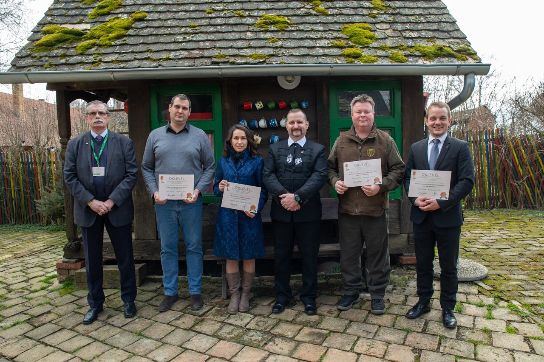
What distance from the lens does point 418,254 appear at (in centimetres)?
362

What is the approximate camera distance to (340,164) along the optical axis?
384cm

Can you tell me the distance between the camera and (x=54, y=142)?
13602 mm

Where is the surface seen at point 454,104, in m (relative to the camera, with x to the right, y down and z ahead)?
(2.37, -1.00, 4.97)

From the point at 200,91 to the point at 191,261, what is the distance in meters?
2.24

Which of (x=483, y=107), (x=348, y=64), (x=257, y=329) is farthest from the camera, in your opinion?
(x=483, y=107)

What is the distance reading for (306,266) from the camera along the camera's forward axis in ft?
12.6

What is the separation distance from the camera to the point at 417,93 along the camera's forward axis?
16.3 feet

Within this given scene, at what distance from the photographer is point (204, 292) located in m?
4.47

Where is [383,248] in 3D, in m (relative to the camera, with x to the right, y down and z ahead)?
(1.11, 0.67, 3.77)

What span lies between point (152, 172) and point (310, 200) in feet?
5.44

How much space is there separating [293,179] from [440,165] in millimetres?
1353

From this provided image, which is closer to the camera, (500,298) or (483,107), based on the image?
(500,298)

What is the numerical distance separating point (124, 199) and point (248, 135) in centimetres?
139

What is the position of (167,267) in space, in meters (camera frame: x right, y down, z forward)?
(-1.10, 0.91, 3.99)

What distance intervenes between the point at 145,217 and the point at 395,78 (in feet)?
12.2

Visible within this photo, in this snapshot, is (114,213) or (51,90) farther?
(51,90)

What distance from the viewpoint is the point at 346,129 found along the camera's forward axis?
5012mm

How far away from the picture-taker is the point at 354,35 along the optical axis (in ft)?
15.8

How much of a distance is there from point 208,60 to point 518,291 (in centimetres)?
442

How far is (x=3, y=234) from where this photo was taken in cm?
864

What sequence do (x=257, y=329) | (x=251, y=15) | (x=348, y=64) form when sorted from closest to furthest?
(x=257, y=329)
(x=348, y=64)
(x=251, y=15)

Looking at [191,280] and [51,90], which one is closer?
[191,280]
